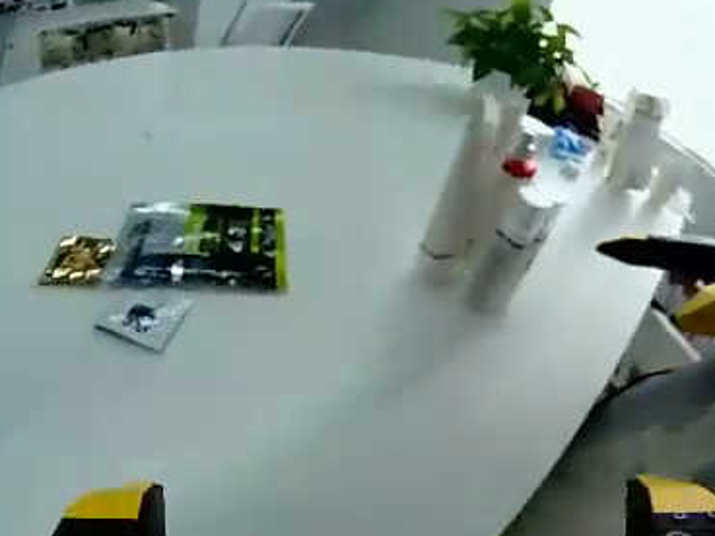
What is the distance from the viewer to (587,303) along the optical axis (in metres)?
0.428

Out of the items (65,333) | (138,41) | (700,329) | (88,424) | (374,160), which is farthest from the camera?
(138,41)

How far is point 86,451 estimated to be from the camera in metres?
0.190

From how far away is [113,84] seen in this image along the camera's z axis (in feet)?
2.162

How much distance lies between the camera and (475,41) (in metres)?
0.932

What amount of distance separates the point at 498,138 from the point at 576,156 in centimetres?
74.0

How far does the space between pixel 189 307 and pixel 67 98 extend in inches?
24.51

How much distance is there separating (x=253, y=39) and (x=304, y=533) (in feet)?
4.473

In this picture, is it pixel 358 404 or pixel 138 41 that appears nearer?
pixel 358 404

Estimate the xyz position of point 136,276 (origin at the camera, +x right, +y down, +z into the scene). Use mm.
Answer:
(-181, 3, 303)

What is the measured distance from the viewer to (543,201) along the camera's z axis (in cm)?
30.2

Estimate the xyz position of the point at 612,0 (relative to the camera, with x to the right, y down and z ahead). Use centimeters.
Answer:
(142.9, -161.9, 167.2)

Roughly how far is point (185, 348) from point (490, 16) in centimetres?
106.0

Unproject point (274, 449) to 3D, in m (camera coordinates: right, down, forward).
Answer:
(-0.051, 0.108, 0.227)

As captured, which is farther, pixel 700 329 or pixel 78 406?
pixel 78 406

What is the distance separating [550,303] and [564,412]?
0.472 feet

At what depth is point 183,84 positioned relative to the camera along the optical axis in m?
0.694

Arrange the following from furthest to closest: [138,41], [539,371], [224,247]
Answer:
[138,41] > [224,247] > [539,371]

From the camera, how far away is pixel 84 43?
9.276 feet

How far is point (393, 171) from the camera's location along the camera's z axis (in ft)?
1.818

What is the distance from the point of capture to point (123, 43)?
2893mm

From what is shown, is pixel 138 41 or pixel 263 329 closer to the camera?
pixel 263 329

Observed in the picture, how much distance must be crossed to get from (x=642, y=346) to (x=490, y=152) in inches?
31.96
